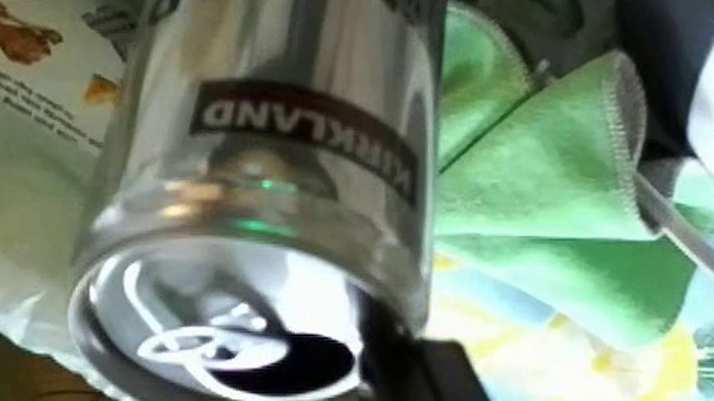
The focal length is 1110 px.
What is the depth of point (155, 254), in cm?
15.9
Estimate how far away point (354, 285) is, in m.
0.158
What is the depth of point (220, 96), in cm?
16.6
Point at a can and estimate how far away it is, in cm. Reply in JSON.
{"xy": [250, 259], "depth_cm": 15.7}
